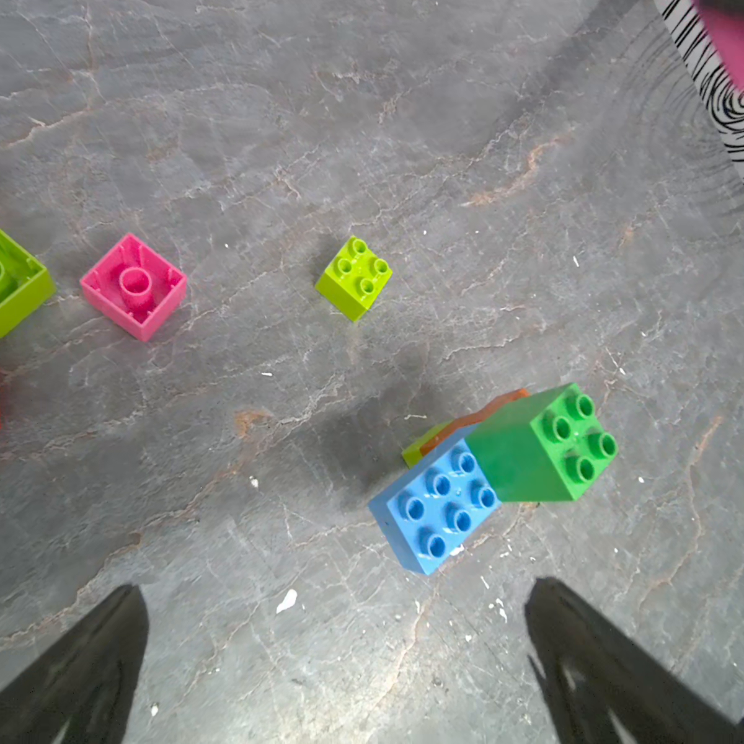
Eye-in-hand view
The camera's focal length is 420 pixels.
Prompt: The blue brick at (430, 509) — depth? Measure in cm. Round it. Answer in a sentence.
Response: The depth is 17 cm.

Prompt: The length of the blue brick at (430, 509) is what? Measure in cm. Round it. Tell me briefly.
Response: close to 5 cm

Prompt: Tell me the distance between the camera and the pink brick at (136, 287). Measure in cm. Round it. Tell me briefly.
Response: Maybe 20 cm.

